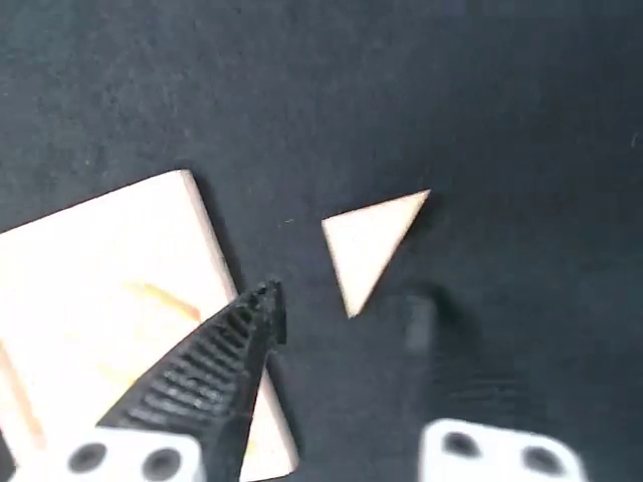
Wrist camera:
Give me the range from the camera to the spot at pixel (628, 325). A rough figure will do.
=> About 15 cm.
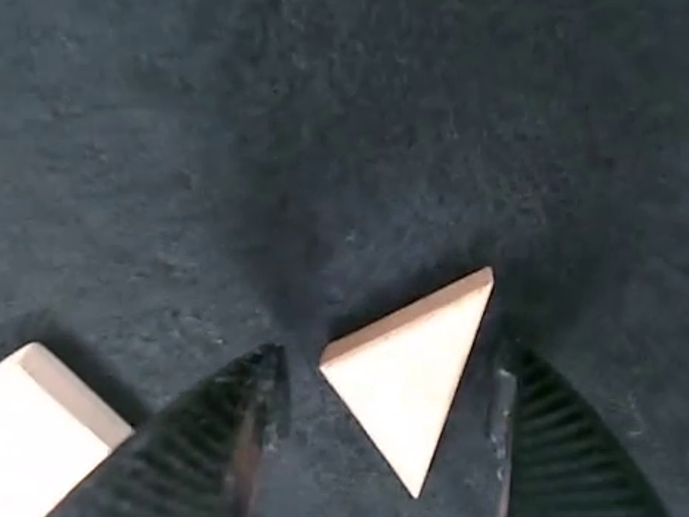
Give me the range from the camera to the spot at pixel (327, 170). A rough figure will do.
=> About 11 cm.
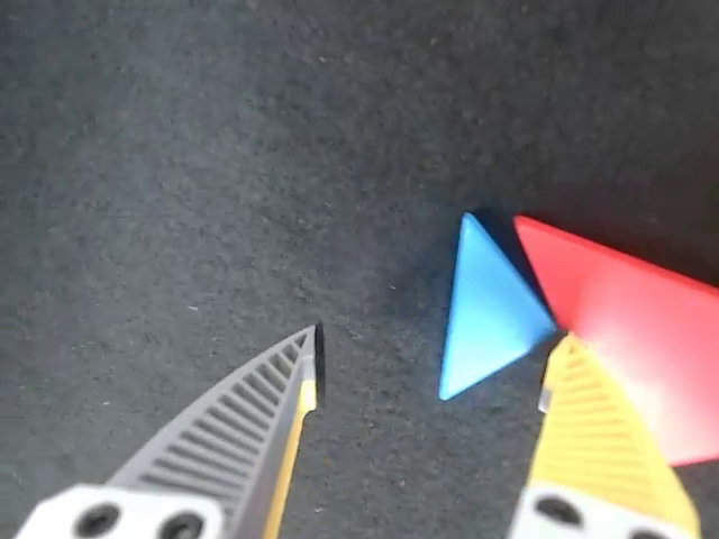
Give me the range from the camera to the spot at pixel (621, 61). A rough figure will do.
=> About 10 cm.
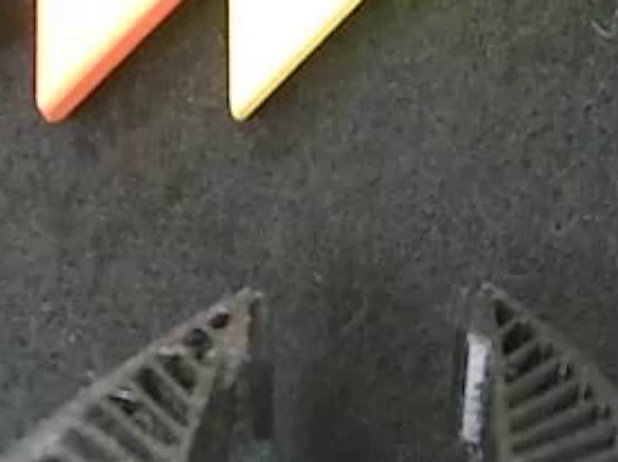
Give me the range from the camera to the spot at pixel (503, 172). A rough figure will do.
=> About 14 cm.
